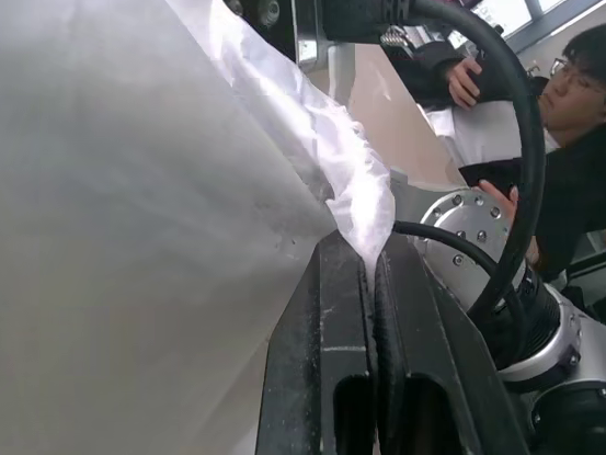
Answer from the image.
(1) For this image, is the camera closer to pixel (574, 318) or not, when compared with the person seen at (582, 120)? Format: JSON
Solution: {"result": true}
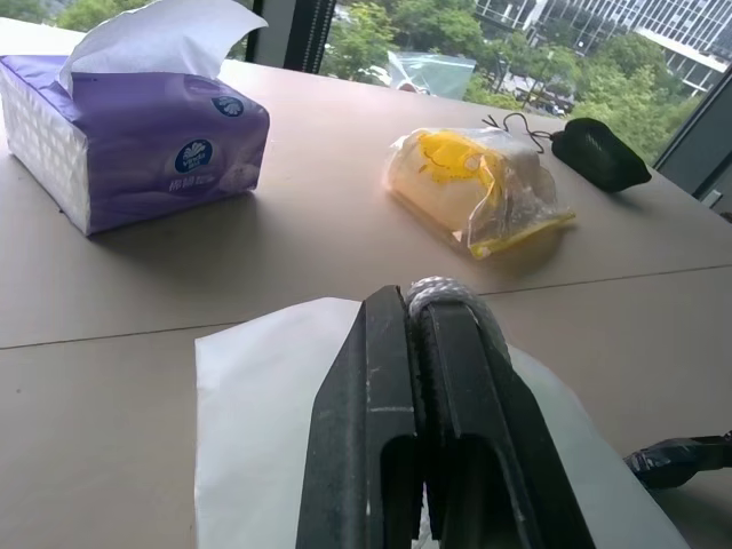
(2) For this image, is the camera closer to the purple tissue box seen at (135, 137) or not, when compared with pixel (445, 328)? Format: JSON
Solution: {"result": false}
